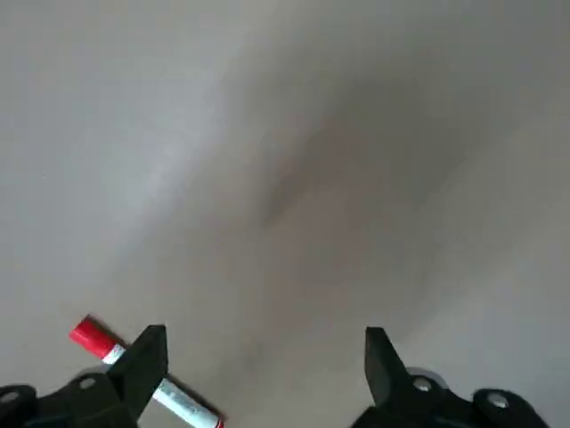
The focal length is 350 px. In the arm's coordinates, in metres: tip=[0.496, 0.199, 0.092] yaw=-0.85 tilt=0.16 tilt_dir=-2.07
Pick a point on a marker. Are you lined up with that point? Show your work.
Marker: pixel (183, 404)
Going straight down, the gripper lands at: (269, 255)
Gap right in the image ≈ -0.072 m
Gap up in the image ≈ -0.124 m
Image right, in the arm's axes = (cos(yaw), sin(yaw)) = (cos(-0.85), sin(-0.85)) = (0.660, -0.751)
Image up, in the arm's axes = (-sin(yaw), cos(yaw)) = (0.751, 0.660)
Move = gap right × image right + gap up × image up = -0.072 × (0.660, -0.751) + (-0.124) × (0.751, 0.660) = (-0.141, -0.028) m
Target = tip + move = (0.496, 0.199) + (-0.141, -0.028) = (0.355, 0.171) m
Distance to move = √((-0.141)² + (-0.028)²) = 0.144 m
Lined up (within 0.02 m)? 0.144 ≥ 0.02, so no
